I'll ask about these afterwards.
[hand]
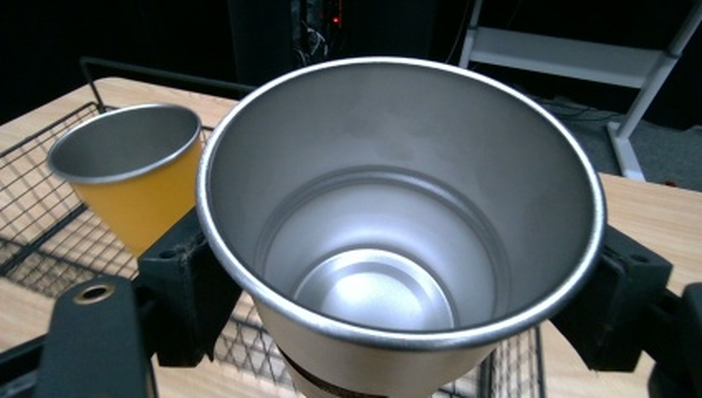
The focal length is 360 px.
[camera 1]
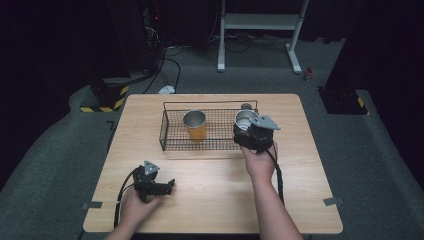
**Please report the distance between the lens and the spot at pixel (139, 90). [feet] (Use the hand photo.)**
1.7

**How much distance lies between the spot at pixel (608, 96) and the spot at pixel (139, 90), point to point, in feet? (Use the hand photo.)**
6.6

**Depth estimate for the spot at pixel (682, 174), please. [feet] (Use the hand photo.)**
4.6

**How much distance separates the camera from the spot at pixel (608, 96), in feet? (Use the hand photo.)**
5.7

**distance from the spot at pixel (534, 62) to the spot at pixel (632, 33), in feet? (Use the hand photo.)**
1.4

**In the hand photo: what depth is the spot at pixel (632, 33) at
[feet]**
5.0

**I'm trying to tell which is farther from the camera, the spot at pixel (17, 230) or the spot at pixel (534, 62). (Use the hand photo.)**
spot at pixel (534, 62)

